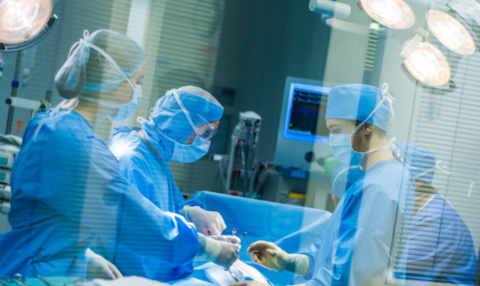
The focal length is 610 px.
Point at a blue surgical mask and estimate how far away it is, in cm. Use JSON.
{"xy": [345, 143], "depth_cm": 199.1}
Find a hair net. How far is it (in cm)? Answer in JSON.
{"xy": [98, 64], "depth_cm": 161.3}
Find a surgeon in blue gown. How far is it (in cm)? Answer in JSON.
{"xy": [155, 153], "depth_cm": 184.1}
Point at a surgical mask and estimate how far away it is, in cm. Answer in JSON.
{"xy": [121, 108], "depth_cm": 167.0}
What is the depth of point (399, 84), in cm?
195.1
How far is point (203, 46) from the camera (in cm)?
179.5
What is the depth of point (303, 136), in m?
2.308
